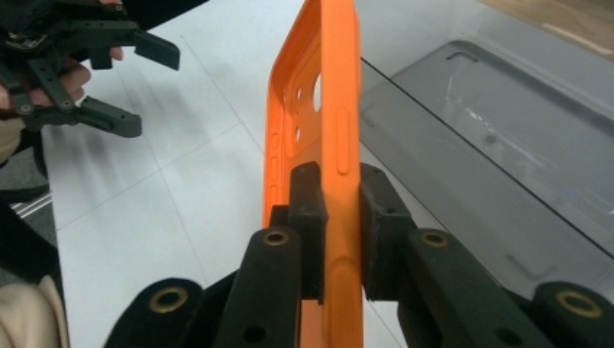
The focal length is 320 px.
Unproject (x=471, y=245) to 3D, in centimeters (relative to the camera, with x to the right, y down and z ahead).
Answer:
(11.5, 4.9, 21.7)

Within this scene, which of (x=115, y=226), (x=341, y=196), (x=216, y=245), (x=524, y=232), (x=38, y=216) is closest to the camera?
(x=341, y=196)

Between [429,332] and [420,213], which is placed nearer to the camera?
[429,332]

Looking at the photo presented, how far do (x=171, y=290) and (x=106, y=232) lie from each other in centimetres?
26.8

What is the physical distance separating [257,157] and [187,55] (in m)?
0.195

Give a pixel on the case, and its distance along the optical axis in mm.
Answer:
(326, 109), 95 mm

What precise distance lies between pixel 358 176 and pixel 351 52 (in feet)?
0.134

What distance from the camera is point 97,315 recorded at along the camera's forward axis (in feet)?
0.789

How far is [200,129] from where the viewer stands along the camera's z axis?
1.063 ft

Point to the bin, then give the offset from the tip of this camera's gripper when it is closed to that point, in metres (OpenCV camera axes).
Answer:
[491, 137], offset (0.144, -0.039, 0.145)

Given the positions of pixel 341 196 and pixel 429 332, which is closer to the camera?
pixel 429 332

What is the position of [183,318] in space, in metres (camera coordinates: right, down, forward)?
(-0.020, 0.024, 0.052)

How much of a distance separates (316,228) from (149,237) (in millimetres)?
239

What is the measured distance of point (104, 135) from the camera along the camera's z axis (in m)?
0.343

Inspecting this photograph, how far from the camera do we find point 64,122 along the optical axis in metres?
0.228

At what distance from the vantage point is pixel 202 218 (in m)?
0.270

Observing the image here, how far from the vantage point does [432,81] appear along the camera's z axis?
0.299 m

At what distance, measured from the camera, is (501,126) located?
261 mm

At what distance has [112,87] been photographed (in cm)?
38.4
